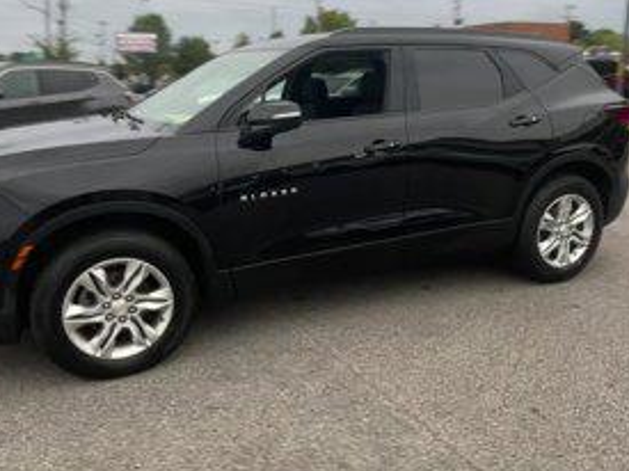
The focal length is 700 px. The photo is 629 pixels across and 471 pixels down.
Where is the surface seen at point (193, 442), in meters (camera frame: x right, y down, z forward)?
(-0.50, 0.85, 2.93)

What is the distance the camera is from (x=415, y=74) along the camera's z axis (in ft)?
13.9

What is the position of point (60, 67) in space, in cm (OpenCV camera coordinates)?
(-345, -229, 948)

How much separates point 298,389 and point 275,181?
3.57 feet

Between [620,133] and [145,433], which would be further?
[620,133]

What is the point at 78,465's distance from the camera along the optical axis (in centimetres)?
279

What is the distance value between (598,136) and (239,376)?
3006 millimetres

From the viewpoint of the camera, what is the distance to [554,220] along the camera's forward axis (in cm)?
477

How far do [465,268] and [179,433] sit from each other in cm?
277

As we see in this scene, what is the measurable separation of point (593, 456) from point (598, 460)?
31 mm

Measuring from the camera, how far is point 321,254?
393cm

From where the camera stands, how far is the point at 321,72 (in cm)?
402

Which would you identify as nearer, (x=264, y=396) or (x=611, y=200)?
(x=264, y=396)

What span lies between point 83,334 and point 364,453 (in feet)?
4.86

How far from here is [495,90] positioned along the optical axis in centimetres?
452

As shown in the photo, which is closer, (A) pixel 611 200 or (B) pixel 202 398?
(B) pixel 202 398

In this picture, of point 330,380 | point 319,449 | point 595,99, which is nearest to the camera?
point 319,449

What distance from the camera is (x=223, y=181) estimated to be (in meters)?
3.61

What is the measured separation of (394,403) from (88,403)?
1407mm

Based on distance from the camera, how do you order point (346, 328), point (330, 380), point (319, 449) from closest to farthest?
point (319, 449) → point (330, 380) → point (346, 328)

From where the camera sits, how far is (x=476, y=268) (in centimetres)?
513

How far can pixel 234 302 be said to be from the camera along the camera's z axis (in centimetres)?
417

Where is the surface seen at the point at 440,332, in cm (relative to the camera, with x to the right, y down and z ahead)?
(71, 55, 399)
